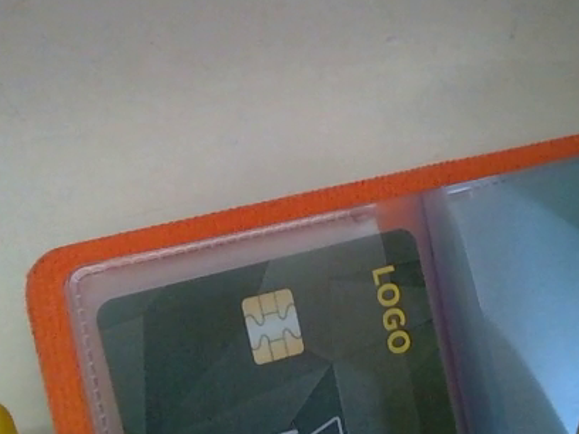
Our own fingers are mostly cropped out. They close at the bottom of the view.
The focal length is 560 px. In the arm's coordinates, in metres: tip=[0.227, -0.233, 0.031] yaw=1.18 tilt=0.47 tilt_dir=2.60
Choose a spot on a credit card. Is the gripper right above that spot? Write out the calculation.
Credit card: at (280, 389)
Going straight down, the gripper lands at: (295, 432)
Gap right in the image: about -0.002 m
Gap up in the image: about 0.008 m
Image right, in the arm's axes = (cos(yaw), sin(yaw)) = (cos(1.18), sin(1.18)) = (0.381, 0.925)
Image up, in the arm's axes = (-sin(yaw), cos(yaw)) = (-0.925, 0.381)
Move = gap right * image right + gap up * image up = -0.002 * (0.381, 0.925) + 0.008 * (-0.925, 0.381) = (-0.008, 0.001) m
Target = tip + move = (0.227, -0.233) + (-0.008, 0.001) = (0.219, -0.232) m
Length of the move = sqrt((-0.008)^2 + 0.001^2) = 0.008 m
Lined up (within 0.02 m)? 0.008 < 0.02, so yes
